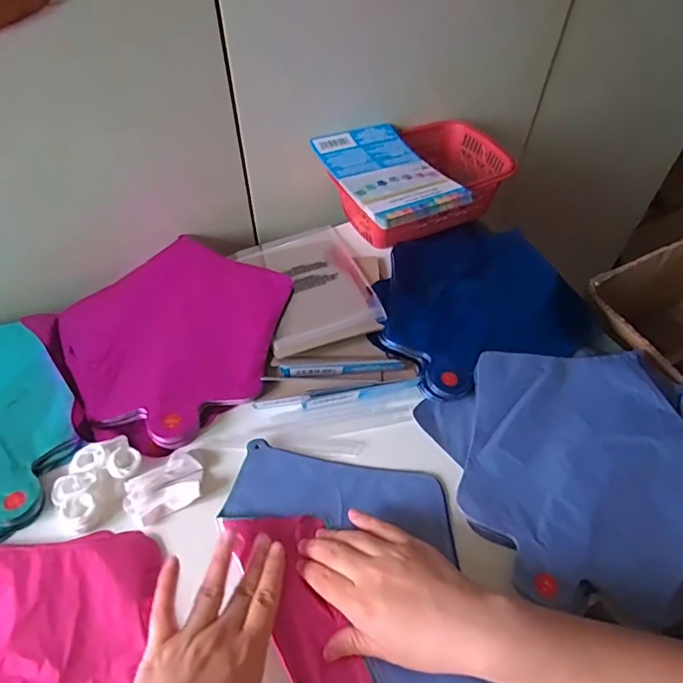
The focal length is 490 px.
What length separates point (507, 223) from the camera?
1.519 meters

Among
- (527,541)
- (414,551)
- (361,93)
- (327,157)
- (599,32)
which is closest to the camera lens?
(414,551)

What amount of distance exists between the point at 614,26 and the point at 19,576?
4.239ft

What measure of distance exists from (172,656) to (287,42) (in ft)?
2.292

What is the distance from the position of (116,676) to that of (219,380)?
24.2cm

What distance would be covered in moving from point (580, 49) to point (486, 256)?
0.770 m

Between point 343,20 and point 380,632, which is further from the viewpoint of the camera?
point 343,20

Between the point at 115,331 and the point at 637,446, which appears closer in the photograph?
the point at 637,446

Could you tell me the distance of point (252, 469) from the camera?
17.03 inches

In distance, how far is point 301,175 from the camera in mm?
729

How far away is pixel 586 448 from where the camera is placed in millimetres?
449

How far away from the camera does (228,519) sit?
0.406m

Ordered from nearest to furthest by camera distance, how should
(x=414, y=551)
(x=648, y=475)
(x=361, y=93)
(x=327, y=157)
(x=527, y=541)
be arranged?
(x=414, y=551)
(x=527, y=541)
(x=648, y=475)
(x=327, y=157)
(x=361, y=93)

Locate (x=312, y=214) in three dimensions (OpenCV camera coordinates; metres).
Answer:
(-0.044, -0.188, 0.732)

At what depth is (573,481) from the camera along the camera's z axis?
1.402 feet

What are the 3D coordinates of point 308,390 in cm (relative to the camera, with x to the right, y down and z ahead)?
(-3.2, 4.7, 47.2)

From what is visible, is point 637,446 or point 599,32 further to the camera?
point 599,32

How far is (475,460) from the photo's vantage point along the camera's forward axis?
437mm

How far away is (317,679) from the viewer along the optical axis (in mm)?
340

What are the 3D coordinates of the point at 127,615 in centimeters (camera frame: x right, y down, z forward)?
(-15.6, 20.0, 36.0)

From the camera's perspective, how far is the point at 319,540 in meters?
0.378

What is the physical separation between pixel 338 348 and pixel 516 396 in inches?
7.08

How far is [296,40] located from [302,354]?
0.450 meters
